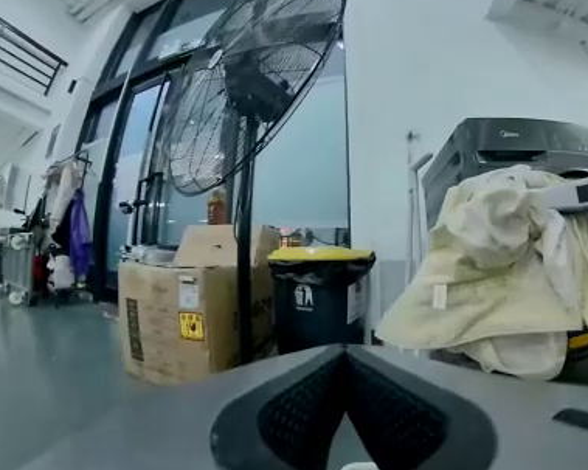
(1) Work out how far pixel (x=149, y=224) is from pixel (x=475, y=383).
a. 1.36 metres
b. 2.45 metres
Solution: b
(2) How far from pixel (x=188, y=42) is pixel (x=262, y=222)?
a. 2.39 metres
b. 1.09 metres
Solution: a
(3) Is pixel (x=380, y=203) farther from the camera than pixel (x=475, y=383)?
a. No
b. Yes
Solution: b
(4) Can you tell me which is farther away, pixel (x=262, y=222) or pixel (x=149, y=224)?
a. pixel (x=149, y=224)
b. pixel (x=262, y=222)
Solution: a
